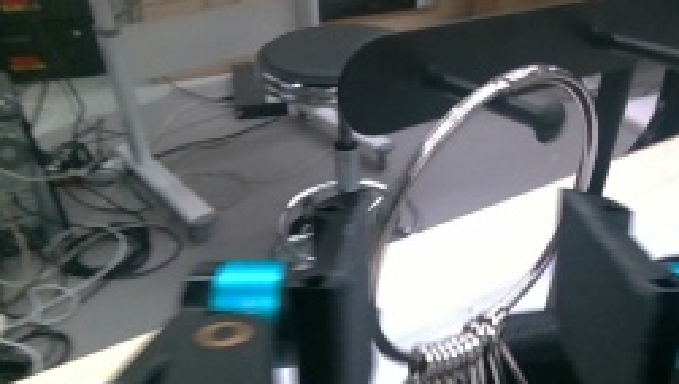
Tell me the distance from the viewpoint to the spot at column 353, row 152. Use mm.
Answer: 1203
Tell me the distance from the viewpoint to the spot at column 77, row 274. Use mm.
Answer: 1426
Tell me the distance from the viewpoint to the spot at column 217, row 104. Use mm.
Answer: 2233
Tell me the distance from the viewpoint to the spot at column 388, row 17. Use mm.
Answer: 2613
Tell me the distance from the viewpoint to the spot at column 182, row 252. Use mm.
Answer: 1481
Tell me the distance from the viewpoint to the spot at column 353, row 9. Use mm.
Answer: 2636
